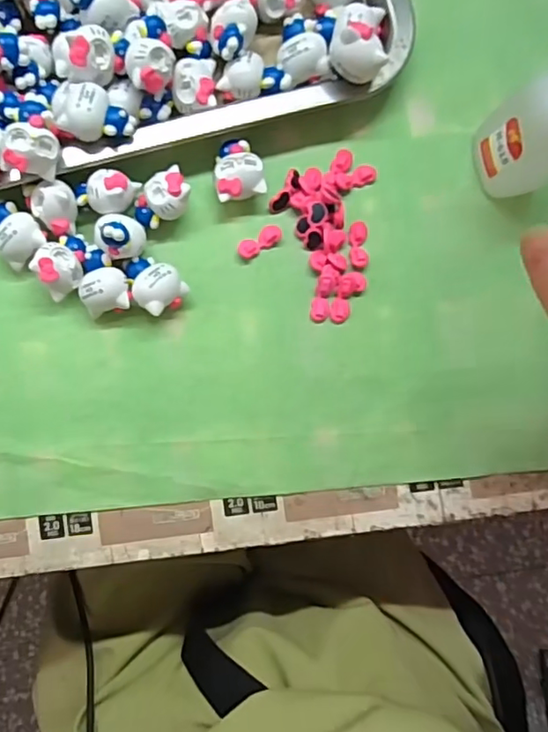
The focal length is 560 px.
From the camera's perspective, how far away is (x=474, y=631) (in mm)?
448

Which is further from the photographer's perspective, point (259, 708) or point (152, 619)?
point (152, 619)

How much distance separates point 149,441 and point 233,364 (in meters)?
0.058

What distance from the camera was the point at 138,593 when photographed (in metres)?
0.390

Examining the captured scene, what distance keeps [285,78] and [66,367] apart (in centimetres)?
18.3

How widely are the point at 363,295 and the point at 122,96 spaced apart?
0.156 m

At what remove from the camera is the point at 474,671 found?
1.373 feet

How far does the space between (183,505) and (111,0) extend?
0.247m

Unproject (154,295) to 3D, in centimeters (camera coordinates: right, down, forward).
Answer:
(-5.9, -3.3, 26.8)

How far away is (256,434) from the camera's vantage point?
288 millimetres

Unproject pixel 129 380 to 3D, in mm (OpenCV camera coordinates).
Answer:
(-75, 8, 279)

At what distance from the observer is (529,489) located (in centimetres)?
30.9

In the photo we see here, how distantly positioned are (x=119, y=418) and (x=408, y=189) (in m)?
0.192

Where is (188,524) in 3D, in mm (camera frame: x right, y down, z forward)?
(-45, 82, 281)

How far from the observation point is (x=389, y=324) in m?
0.307

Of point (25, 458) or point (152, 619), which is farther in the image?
point (152, 619)

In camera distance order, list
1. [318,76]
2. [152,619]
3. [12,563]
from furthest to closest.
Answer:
1. [152,619]
2. [318,76]
3. [12,563]

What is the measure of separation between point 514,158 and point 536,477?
0.517 ft

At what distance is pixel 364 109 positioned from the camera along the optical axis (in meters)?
0.316

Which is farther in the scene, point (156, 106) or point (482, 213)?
point (482, 213)

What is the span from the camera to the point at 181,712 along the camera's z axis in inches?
13.09

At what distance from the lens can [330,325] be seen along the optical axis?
0.300 meters

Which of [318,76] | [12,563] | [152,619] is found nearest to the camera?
[12,563]
